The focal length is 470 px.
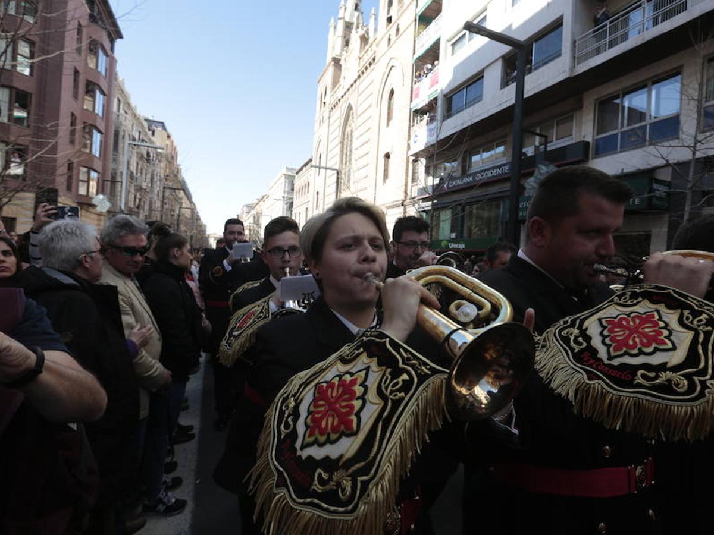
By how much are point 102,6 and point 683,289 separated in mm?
37150

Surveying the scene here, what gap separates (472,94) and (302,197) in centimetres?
4804

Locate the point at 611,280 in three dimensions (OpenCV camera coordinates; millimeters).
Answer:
(3172, 159, 5815)

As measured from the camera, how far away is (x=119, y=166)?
4136 centimetres

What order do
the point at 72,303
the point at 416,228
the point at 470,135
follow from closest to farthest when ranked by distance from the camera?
the point at 72,303
the point at 416,228
the point at 470,135

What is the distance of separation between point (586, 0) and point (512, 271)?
17.4 metres

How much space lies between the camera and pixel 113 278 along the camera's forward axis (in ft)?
11.1

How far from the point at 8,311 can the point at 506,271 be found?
6.01 feet

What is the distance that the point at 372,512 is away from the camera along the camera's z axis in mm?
1068

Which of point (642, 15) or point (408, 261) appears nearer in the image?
point (408, 261)

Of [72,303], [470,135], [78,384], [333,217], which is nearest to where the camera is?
[78,384]

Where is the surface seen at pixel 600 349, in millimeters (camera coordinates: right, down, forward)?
(775, 262, 1484)

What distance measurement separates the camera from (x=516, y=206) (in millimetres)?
9330

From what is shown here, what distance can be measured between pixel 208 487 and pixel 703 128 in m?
13.7

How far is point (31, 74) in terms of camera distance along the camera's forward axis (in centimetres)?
2628

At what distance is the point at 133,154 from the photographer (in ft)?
156

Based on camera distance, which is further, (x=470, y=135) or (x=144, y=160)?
(x=144, y=160)

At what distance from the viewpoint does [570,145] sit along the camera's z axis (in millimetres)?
15710

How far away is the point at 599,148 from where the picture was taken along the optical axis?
15.1 metres

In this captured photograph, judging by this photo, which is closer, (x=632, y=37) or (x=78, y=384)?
(x=78, y=384)

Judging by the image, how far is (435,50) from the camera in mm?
27390

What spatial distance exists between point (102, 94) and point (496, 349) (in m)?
40.2

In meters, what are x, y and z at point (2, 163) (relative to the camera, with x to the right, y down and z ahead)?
(-6.49, -1.91, 8.62)
